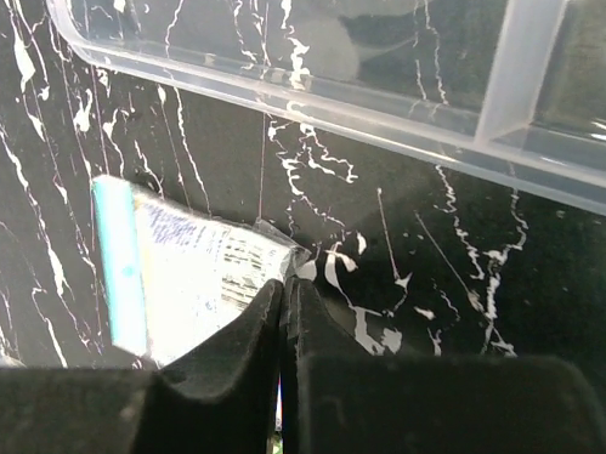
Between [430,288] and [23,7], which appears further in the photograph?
[23,7]

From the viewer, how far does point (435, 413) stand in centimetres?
3.1

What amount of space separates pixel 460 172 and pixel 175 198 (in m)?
0.111

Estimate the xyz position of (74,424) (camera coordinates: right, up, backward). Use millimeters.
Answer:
(-15, -13, -30)

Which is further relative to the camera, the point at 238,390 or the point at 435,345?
the point at 435,345

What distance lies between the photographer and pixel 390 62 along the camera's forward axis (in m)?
0.118

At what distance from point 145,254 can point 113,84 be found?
6.8 cm

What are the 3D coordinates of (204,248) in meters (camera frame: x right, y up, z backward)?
(-0.034, -0.007, -0.164)

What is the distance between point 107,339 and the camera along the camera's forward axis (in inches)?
9.86

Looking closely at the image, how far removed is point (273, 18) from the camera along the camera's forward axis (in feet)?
0.442

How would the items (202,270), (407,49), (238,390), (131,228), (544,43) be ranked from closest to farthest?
(238,390) → (544,43) → (407,49) → (202,270) → (131,228)

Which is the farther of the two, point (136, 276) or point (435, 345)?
point (136, 276)

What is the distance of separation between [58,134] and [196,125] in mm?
94

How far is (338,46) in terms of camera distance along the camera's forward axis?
12.5cm

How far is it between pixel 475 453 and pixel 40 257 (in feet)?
0.950

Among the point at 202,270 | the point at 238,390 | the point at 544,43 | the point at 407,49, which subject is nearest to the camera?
the point at 238,390

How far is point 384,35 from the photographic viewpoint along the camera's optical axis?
117 millimetres

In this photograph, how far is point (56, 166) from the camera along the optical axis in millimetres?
231

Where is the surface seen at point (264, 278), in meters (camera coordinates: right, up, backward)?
(-0.012, -0.016, -0.150)

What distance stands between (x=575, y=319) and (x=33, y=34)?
23.4 centimetres

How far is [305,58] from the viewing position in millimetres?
132

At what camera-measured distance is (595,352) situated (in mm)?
108

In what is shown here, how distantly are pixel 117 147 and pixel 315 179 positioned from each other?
9.9cm
